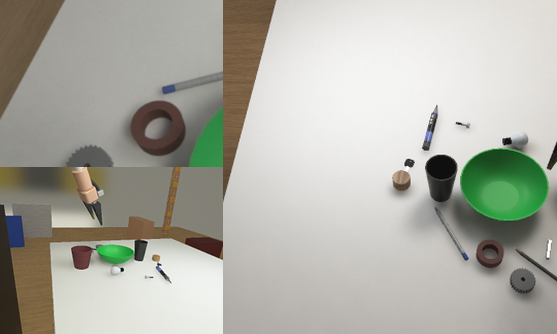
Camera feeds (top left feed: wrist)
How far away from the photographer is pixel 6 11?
77.00 inches

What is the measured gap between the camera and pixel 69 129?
369 millimetres

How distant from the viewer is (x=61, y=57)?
43.2 cm

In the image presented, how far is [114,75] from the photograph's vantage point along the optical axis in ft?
1.275
